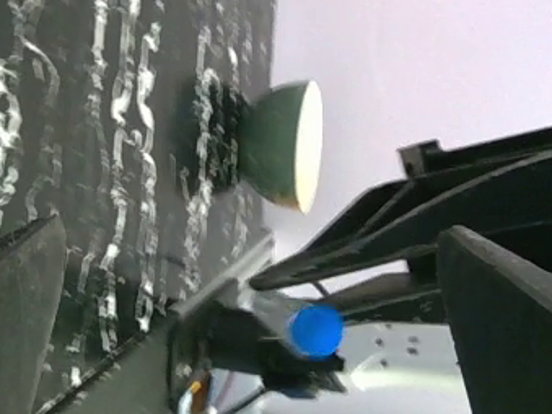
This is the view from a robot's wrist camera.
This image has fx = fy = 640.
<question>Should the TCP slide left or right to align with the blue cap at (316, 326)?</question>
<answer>Right.</answer>
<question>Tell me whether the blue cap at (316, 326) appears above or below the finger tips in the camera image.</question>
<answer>Below.</answer>
